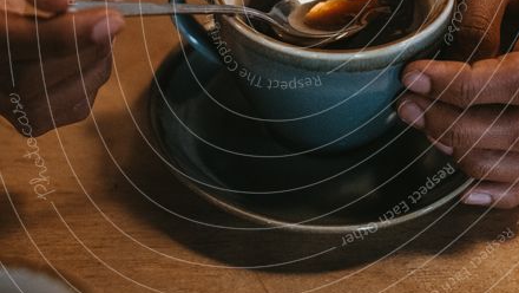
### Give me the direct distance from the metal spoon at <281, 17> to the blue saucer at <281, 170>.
0.064 m

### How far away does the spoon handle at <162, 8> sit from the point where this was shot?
0.461 m

